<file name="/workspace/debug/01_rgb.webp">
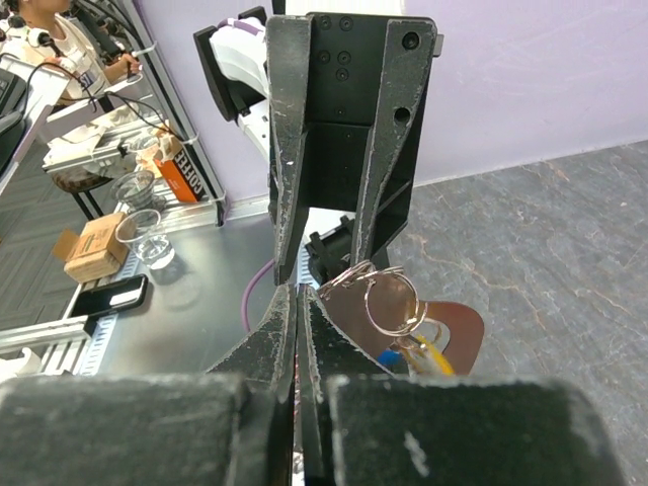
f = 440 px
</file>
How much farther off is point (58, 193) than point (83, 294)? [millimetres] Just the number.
2094

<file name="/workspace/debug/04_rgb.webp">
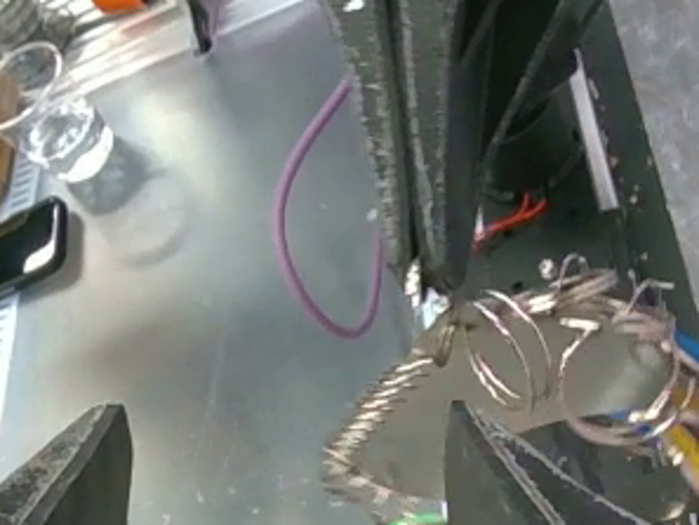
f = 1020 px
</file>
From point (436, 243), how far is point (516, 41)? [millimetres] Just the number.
50

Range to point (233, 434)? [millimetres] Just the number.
645

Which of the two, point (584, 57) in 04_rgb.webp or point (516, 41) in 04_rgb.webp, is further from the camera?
point (584, 57) in 04_rgb.webp

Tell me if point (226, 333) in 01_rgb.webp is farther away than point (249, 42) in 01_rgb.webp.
Yes

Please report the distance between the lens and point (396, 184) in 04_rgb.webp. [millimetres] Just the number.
180

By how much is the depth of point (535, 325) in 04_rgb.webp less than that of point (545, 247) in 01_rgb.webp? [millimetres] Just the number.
493

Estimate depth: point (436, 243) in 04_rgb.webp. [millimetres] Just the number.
182

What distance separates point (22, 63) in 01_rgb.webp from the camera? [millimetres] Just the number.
609

